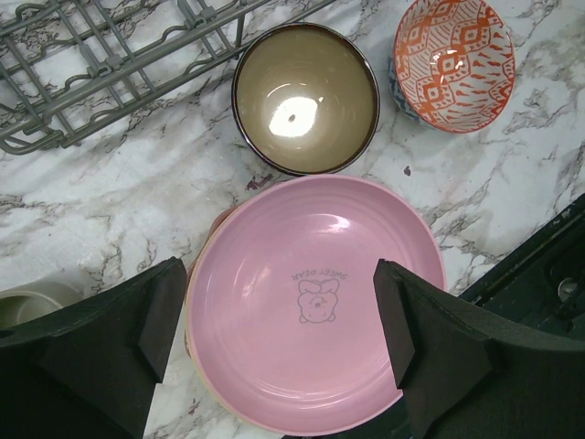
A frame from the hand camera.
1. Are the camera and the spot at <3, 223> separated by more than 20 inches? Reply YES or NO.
NO
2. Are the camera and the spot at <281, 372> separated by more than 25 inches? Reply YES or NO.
NO
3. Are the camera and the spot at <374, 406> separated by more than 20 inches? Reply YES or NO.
NO
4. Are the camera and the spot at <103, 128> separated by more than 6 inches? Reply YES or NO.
YES
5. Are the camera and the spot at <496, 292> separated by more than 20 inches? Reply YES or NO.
NO
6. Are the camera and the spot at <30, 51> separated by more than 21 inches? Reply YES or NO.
NO
